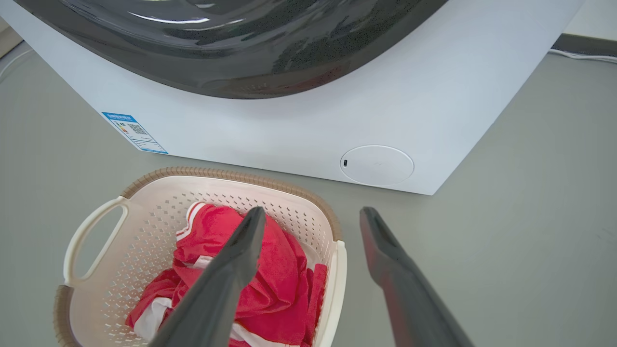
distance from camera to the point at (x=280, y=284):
30.0 cm
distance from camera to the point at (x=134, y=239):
30.6 cm
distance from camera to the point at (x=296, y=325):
29.3 cm
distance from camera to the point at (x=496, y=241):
40.8 cm
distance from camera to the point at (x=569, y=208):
42.2 cm
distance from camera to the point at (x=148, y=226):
31.8 cm
